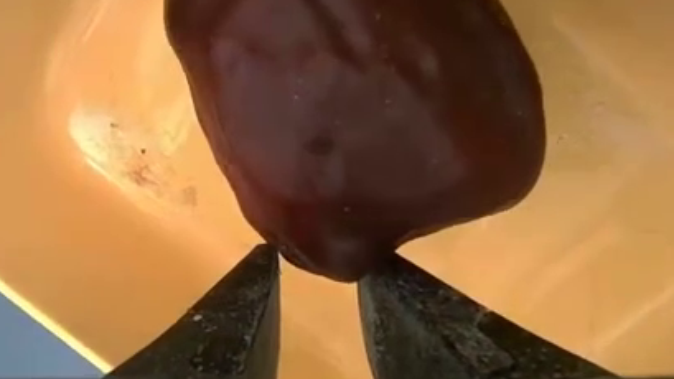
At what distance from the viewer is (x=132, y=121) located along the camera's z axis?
0.488ft

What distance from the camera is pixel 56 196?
0.144m

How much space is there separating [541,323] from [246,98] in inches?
4.58

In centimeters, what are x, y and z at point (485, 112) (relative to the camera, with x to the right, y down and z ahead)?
(2.4, -1.3, 9.2)

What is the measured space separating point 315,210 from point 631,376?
11.6 cm

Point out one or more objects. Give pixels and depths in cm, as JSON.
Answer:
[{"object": "dark-red fruit", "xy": [355, 78], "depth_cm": 8.8}]

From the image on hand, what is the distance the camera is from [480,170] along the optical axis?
0.093m

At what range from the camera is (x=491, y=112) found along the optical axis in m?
0.093

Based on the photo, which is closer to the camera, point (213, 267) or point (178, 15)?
point (178, 15)

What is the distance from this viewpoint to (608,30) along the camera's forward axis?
0.130m

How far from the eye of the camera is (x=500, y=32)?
9.7 centimetres

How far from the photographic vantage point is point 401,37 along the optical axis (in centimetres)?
8.7

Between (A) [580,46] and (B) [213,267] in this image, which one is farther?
(B) [213,267]

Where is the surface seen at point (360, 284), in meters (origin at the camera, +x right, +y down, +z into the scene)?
(0.004, 0.018, 0.103)

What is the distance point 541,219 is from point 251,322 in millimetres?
105

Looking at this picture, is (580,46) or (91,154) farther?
(91,154)

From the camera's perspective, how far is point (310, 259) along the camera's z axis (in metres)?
0.098

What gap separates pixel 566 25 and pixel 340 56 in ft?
0.231
